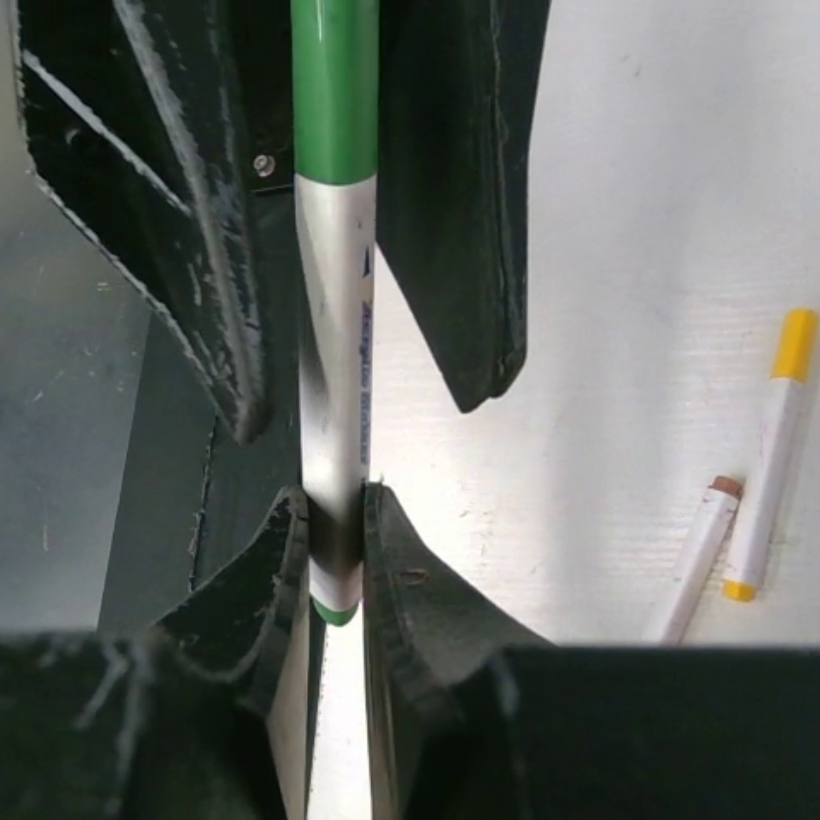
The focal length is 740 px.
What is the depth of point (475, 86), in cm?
12.2
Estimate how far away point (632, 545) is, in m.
0.321
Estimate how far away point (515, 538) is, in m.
0.345
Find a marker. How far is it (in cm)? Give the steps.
Location: (800, 325)
Edges: (737, 600), (803, 309)
Span in pixels = √((803 - 737)² + (600 - 309)²) = 298 px
Physical span ≈ 12.2 cm
Depth = focal length × physical span / span in pixels = 740 × 12.2 / 298 = 30.3 cm
